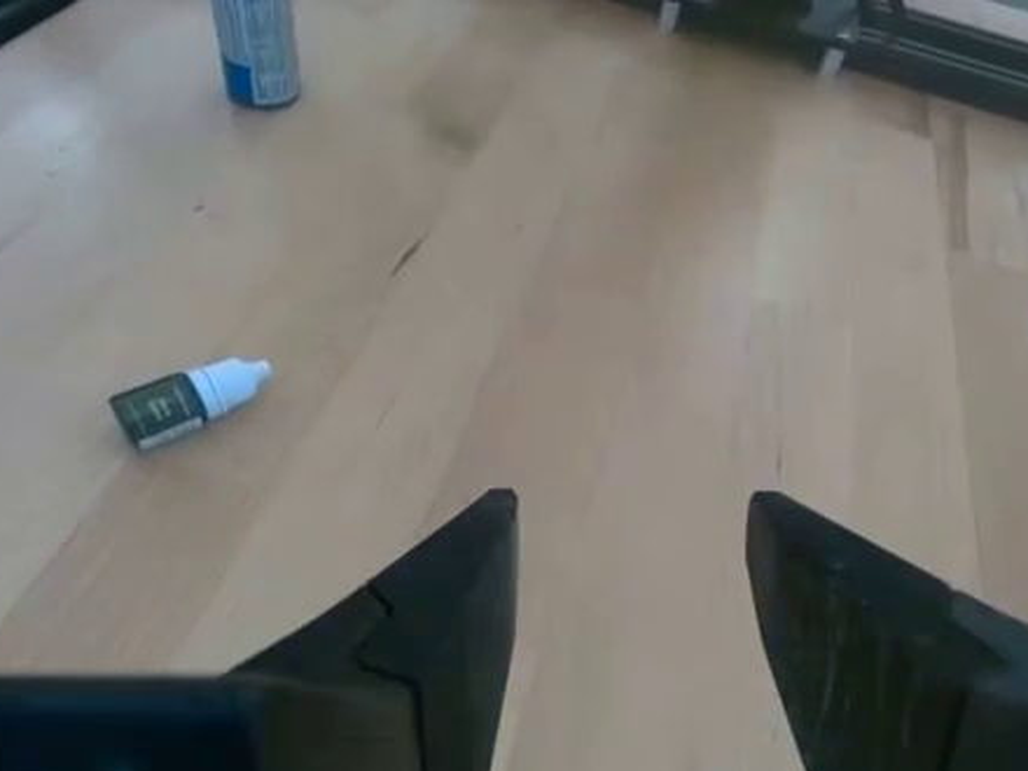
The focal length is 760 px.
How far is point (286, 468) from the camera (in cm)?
24.2
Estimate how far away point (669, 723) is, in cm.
21.2
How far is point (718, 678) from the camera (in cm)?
22.2
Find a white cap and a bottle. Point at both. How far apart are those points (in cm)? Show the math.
White cap: pixel (227, 381), depth ≈ 24.2 cm
Bottle: pixel (160, 410), depth ≈ 23.1 cm
Offset across the image ≈ 1.8 cm
Depth offset = 24.2 − 23.1 = 1.1 cm
Distance = √(offset across the image² + depth offset²) = √(1.8² + 1.1²) = 2.1 cm
